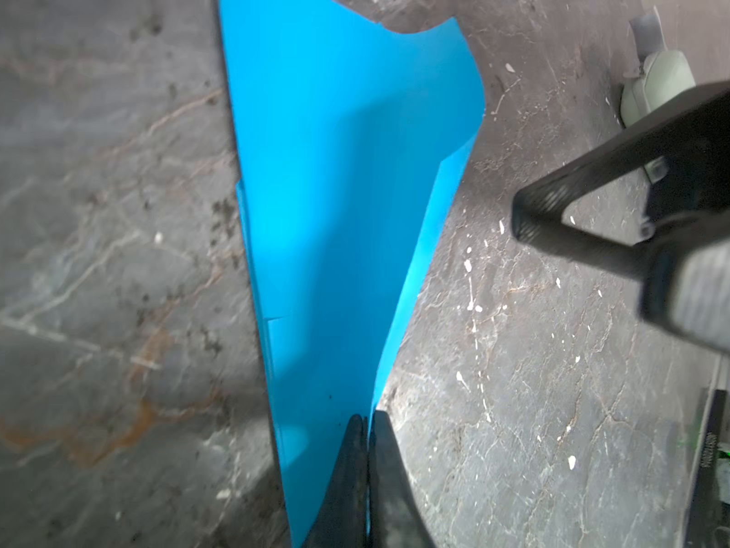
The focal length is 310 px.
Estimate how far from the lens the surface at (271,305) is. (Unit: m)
0.095

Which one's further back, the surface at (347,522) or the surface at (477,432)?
surface at (477,432)

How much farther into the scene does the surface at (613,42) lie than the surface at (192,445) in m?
0.217

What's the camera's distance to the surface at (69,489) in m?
0.071

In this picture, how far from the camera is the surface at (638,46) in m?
0.290

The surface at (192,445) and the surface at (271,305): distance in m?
0.039

